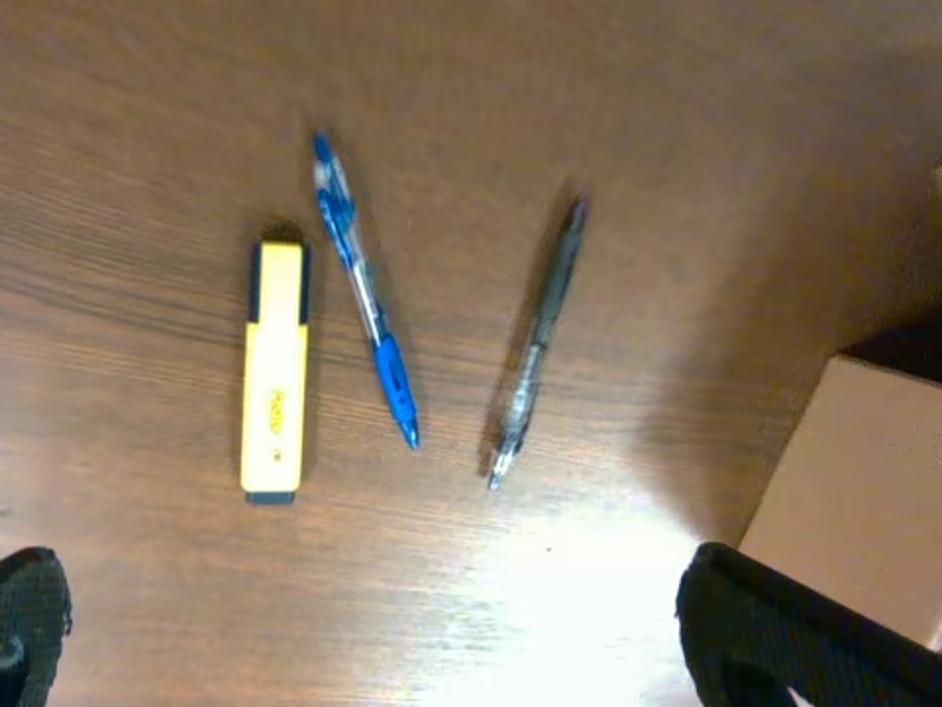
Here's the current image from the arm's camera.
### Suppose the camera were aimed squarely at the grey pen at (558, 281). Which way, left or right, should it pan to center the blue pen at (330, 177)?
Left.

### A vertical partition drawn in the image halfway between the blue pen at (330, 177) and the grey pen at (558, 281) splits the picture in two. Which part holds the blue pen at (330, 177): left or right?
Left.

